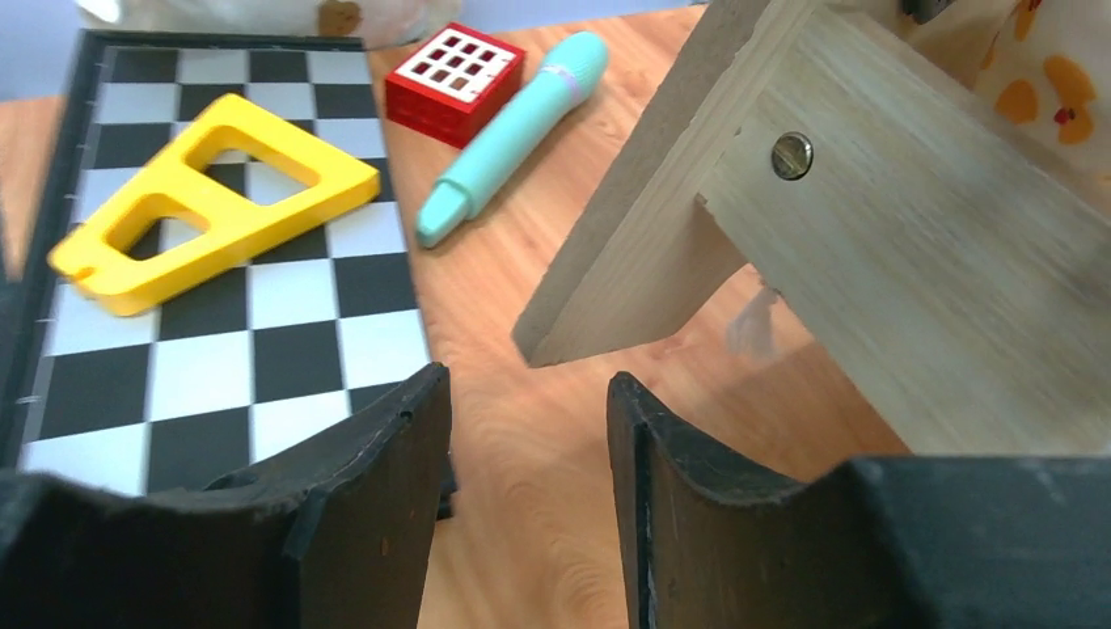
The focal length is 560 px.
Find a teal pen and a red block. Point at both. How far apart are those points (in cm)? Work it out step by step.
Teal pen: at (565, 81), depth ≈ 39.6 cm
Red block: at (456, 79), depth ≈ 38.1 cm
Difference across the image ≈ 7.4 cm
Depth difference = 39.6 - 38.1 = 1.5 cm
Total distance = sqrt(difference across the image^2 + depth difference^2) = sqrt(7.4^2 + 1.5^2) = 7.6 cm
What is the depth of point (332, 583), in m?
0.072
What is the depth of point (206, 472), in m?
0.201
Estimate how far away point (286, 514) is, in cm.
6.0
